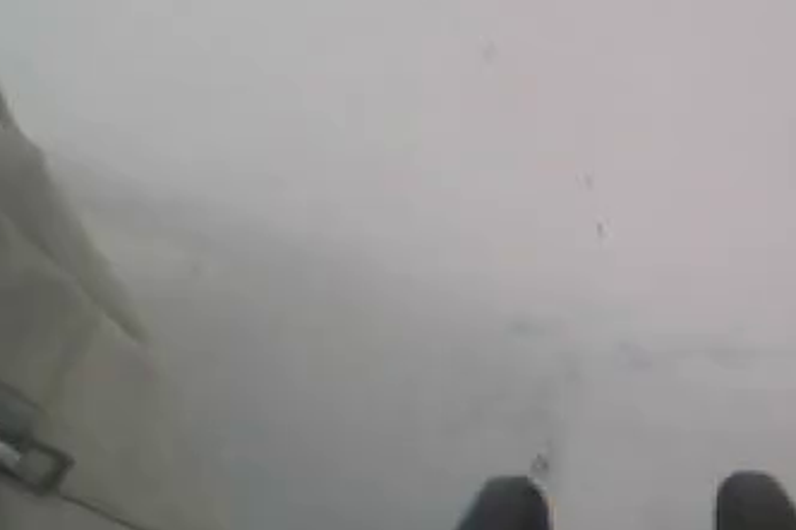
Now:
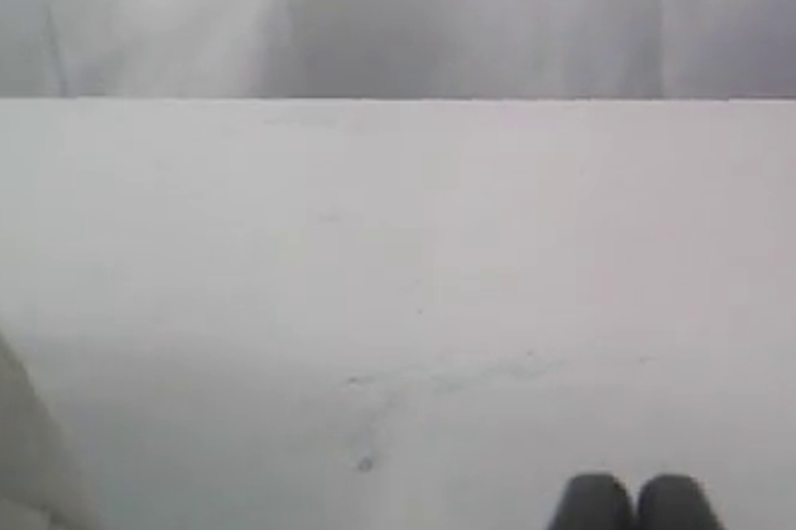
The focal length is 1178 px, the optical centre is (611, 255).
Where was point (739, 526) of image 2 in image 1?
out of view
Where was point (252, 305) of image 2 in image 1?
[394, 187]
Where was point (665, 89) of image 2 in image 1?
out of view
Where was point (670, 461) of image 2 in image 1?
out of view
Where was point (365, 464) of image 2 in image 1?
[536, 462]
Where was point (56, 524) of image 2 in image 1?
out of view
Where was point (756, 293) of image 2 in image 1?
out of view
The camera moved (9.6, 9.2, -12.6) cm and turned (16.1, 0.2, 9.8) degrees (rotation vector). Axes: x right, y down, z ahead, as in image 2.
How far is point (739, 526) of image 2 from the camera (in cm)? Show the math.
In image 1: out of view, so can't triangulate
Estimated depth: about 45.2 cm
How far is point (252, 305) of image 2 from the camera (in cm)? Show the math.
In image 1: (394, 187)
Lens distortion: small
Without the rotation = (394, 187) rotated by (-16.1, -0.2, -9.8) degrees = (404, 561)
Shift in y = 561 - 305 = 256 px
Pixels from centre = 561 - 255 = 306 px
Depth = (focal length * move down - pixels from centre * move ahead) / shift = (1178 * 9.2 - 306 * (-12.6)) / 256 = (10837.6 - (-3855.6)) / 256 = 14693.2 / 256 = 57.4 cm
